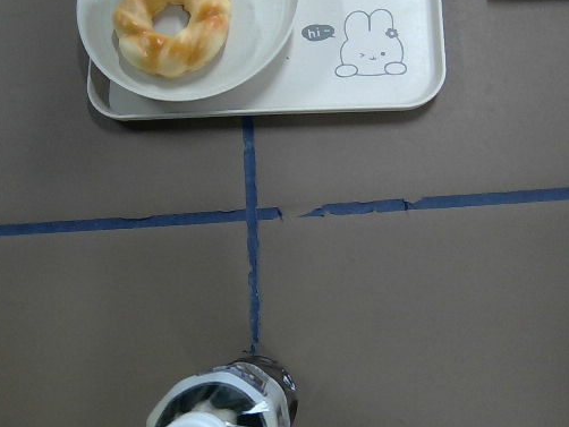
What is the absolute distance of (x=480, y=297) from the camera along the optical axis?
0.406 m

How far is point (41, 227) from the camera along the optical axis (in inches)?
17.57

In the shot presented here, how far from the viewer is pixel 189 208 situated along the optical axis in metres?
0.440

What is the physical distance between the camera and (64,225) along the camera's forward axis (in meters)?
0.445

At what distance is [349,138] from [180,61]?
0.156 m

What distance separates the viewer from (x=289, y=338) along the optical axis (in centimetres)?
40.9

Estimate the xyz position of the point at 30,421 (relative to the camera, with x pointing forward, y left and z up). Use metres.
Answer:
(0.410, 0.205, -0.168)

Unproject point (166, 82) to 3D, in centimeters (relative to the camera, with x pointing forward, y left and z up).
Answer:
(45.6, 10.3, 11.4)

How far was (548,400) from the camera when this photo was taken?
15.20 inches

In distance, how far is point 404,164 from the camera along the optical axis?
1.424 feet

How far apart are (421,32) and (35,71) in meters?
0.350

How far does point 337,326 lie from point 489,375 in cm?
11.7

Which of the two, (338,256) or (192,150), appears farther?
(192,150)

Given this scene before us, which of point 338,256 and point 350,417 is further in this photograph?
point 338,256

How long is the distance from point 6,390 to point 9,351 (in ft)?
0.101

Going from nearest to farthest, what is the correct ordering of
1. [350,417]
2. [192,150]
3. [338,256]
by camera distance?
[350,417] < [338,256] < [192,150]

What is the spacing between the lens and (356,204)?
43.0 cm

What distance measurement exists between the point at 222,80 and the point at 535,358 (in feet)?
1.092

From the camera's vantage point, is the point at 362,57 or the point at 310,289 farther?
the point at 362,57

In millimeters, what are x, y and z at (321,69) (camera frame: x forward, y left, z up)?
(457, -32, 124)

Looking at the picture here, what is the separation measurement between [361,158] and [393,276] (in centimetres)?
10.1

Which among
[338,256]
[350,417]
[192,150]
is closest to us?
[350,417]

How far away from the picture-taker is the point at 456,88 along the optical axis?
44.6 centimetres
